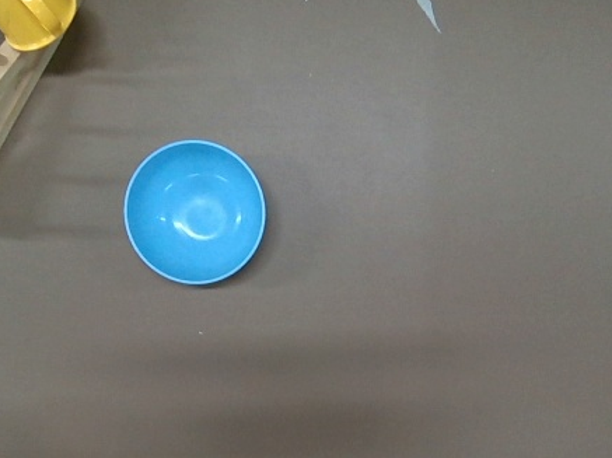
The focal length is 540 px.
The span of the blue bowl at (x=193, y=200) from edge to edge is 13.4 centimeters.
